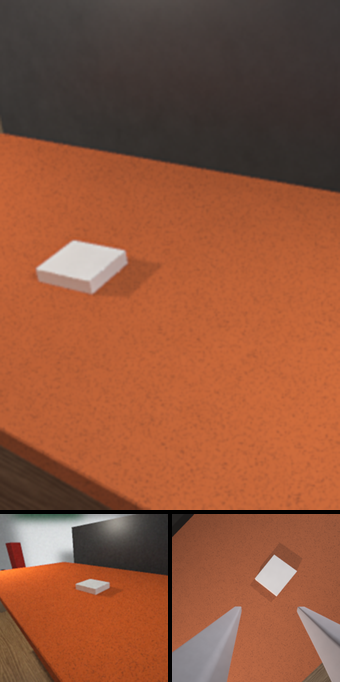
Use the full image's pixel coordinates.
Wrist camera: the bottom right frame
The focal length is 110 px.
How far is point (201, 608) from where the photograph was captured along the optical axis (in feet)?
1.21

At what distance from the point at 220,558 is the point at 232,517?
0.493ft

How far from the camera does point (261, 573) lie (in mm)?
334

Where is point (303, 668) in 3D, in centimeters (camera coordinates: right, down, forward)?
(13.8, 20.8, 32.0)

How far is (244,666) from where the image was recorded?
1.113 ft

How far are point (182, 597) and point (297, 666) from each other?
434mm

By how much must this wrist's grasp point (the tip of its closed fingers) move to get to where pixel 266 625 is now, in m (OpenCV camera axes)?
(0.021, 0.076, 0.247)

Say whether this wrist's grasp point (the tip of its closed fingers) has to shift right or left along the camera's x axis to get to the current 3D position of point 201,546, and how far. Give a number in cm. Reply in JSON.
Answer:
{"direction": "left", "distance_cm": 20.7}

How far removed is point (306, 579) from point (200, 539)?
0.39 meters

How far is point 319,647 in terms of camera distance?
6.0cm

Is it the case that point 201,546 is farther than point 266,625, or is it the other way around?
point 201,546

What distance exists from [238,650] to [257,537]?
373mm

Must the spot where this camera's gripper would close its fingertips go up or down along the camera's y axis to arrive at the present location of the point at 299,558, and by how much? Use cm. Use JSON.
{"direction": "up", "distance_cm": 13.4}

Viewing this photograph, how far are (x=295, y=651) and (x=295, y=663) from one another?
1.35 inches

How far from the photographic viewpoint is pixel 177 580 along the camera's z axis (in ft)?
1.27

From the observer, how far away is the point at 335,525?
13.45 inches

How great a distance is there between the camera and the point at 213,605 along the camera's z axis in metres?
0.37

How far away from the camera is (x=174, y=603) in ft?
1.25

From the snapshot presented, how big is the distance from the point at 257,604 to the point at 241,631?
0.10 metres

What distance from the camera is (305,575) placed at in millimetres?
340

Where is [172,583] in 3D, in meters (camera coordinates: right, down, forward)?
(-0.299, -0.051, 0.390)

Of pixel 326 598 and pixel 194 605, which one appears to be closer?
pixel 326 598

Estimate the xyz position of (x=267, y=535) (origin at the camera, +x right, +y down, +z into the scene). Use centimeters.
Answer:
(3.7, -20.7, 36.4)

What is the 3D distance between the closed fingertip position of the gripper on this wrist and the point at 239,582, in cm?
28.2
